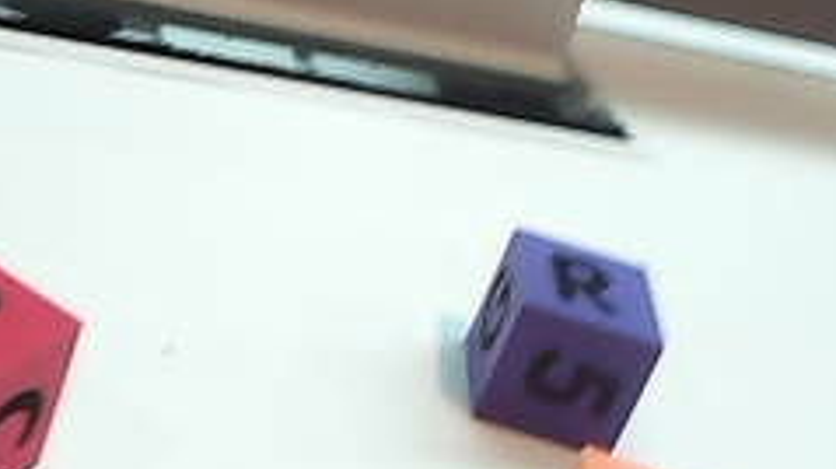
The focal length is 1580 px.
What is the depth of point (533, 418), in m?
0.54
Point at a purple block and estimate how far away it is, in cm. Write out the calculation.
Pixel: (561, 348)
Opposite edges: (536, 430), (591, 253)
Size in the image = sqrt((591 - 536)^2 + (430 - 253)^2) = 185 px
Actual size: about 6.4 cm
Depth = focal length * actual size / size in the image = 1580 * 6.4 / 185 = 54.7 cm
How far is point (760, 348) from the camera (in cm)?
64.5
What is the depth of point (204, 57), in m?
0.72
